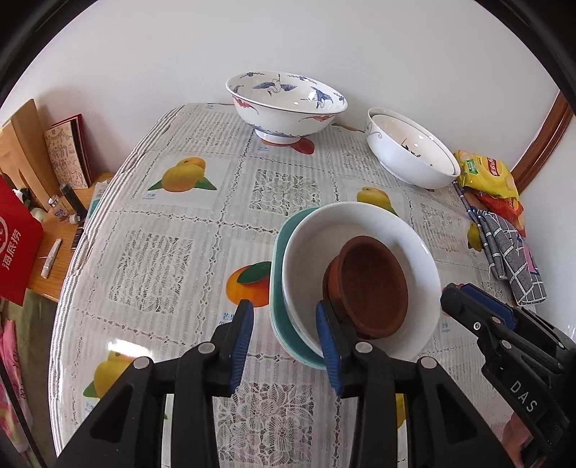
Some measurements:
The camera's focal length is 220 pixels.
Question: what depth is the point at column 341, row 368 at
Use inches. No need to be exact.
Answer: 3in

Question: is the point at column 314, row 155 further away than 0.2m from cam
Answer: Yes

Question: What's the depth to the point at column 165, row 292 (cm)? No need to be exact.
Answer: 18cm

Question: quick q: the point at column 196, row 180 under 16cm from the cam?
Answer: No

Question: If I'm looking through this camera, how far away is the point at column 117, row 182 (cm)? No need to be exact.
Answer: 22cm

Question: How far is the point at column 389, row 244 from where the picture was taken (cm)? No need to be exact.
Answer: 17cm

